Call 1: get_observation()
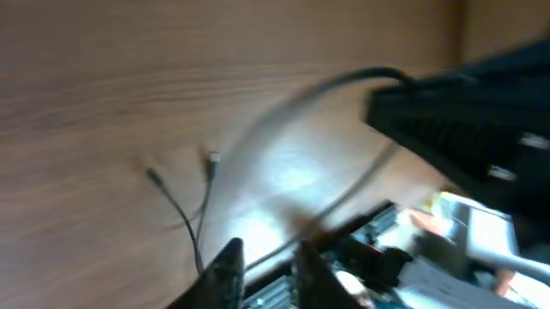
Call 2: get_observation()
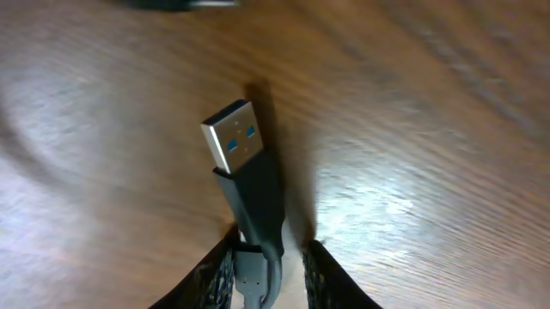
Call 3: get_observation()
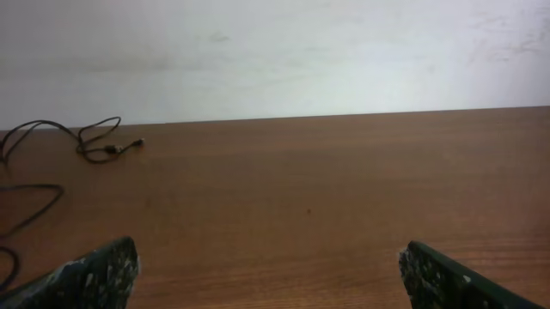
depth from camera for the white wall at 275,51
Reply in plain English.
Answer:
22.1 inches from the camera.
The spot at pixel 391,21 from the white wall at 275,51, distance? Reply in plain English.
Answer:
9.4 inches
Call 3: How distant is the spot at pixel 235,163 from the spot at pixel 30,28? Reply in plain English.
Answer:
Roughly 17.9 inches.
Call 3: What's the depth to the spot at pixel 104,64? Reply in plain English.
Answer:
About 21.5 inches from the camera.
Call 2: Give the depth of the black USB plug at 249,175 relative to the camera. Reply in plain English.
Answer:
2.8 inches or so.
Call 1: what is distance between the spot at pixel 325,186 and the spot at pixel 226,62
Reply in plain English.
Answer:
My estimate is 11.6 inches.
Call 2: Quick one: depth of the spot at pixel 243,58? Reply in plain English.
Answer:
Estimated at 2.4 inches.
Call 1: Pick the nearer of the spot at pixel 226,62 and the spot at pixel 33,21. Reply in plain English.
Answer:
The spot at pixel 33,21, by the look of it.
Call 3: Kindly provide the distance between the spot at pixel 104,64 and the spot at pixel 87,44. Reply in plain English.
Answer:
approx 1.7 inches
